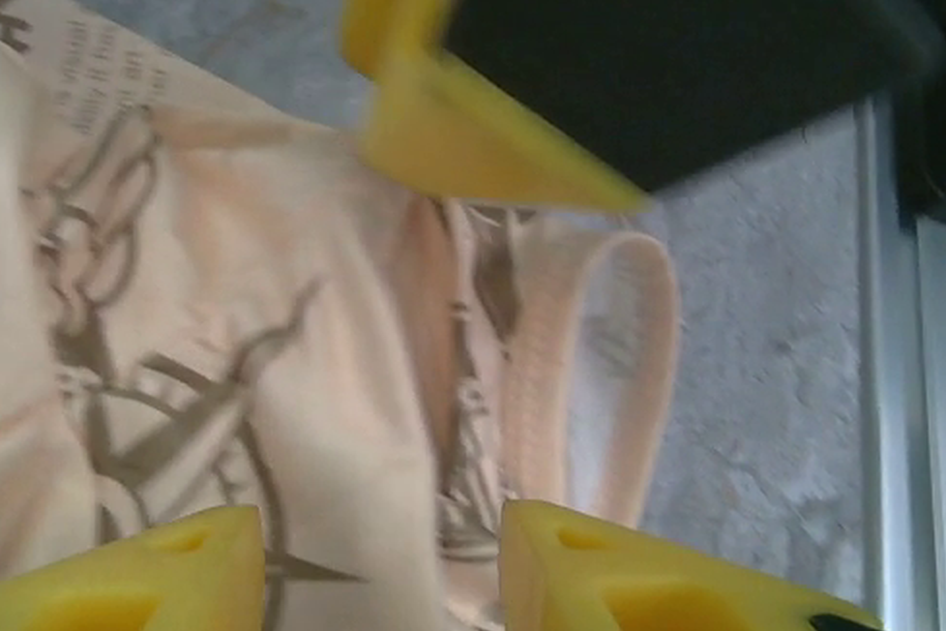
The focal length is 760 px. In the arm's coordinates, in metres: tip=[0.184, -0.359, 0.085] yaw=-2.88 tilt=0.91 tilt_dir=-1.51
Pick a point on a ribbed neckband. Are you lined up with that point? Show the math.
Ribbed neckband: at (621, 359)
Spot straight below the gripper: (331, 562)
Gap right in the picture ≈ 0.081 m
Gap up in the picture ≈ 0.052 m
Picture right, in the arm's axes = (cos(yaw), sin(yaw)) = (cos(-2.88), sin(-2.88)) = (-0.966, -0.259)
Picture up, in the arm's axes = (-sin(yaw), cos(yaw)) = (0.259, -0.966)
Move = gap right · picture right + gap up · picture up = 0.081 · (-0.966, -0.259) + 0.052 · (0.259, -0.966) = (-0.065, -0.071) m
Goal = tip + move = (0.184, -0.359) + (-0.065, -0.071) = (0.119, -0.430) m
Length of the move = √((-0.065)² + (-0.071)²) = 0.096 m
Lined up (within 0.02 m)? 0.096 ≥ 0.02, so no
